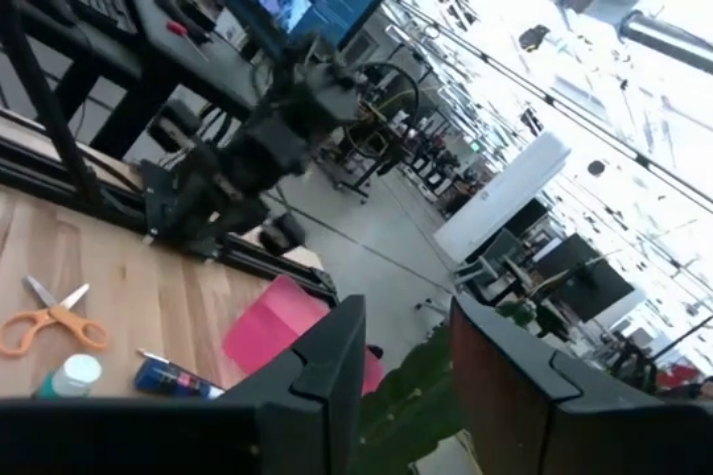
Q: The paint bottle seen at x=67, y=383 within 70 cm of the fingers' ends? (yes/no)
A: yes
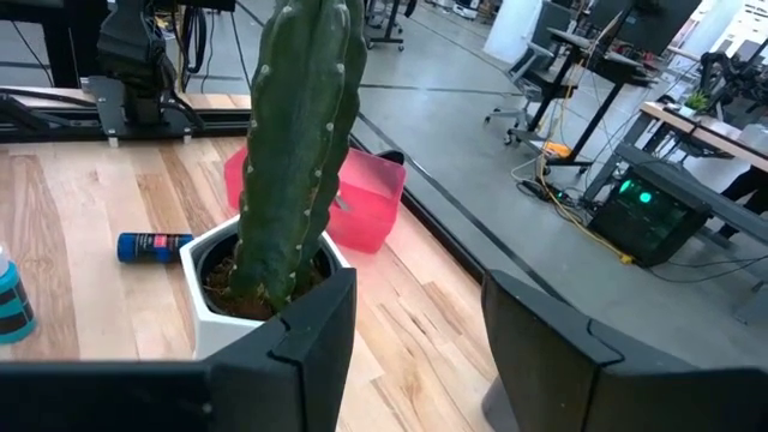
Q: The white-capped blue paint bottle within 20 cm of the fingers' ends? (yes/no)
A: no
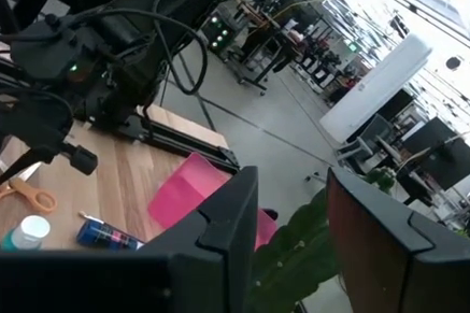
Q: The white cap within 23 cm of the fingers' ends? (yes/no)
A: no
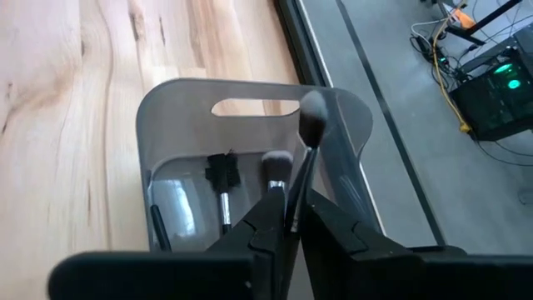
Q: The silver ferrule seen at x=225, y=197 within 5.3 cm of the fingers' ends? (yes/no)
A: no
